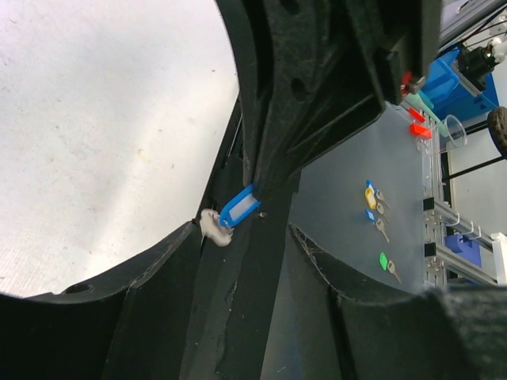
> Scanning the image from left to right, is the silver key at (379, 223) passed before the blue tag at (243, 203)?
No
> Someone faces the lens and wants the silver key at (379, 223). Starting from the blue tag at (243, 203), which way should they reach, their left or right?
Left
